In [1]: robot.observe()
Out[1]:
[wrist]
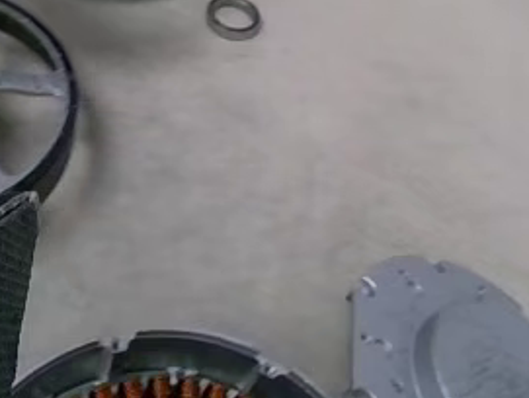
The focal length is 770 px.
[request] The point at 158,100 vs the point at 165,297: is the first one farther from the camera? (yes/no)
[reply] Yes
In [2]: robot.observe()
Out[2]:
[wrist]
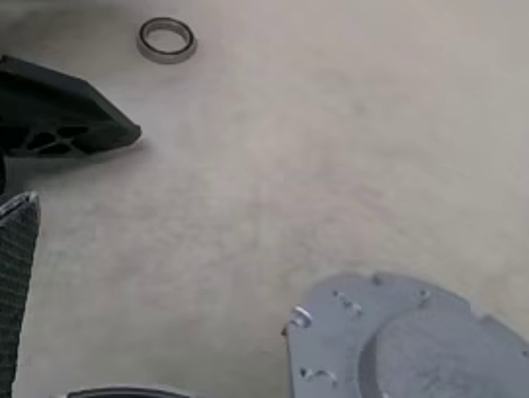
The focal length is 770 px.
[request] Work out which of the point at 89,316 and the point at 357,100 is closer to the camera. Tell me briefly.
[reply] The point at 89,316 is closer.
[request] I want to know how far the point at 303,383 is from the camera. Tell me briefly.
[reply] Somewhere near 0.15 m.
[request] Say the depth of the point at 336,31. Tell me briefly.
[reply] Around 0.29 m.
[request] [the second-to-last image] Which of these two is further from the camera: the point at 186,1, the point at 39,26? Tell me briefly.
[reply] Farther: the point at 186,1
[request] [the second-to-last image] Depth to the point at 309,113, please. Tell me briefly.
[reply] Roughly 0.26 m from the viewpoint.
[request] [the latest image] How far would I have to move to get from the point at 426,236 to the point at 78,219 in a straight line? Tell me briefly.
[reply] I get 0.10 m.
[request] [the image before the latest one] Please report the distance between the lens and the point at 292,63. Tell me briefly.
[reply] That's 0.27 m.
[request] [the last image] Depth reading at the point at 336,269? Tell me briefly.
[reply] That's 0.23 m.
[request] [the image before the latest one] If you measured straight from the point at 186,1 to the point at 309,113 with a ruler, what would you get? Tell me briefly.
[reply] It's about 0.06 m.
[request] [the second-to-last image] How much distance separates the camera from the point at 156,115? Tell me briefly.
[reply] Close to 0.24 m.
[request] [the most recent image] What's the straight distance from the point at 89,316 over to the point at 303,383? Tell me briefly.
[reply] Looks like 0.07 m.
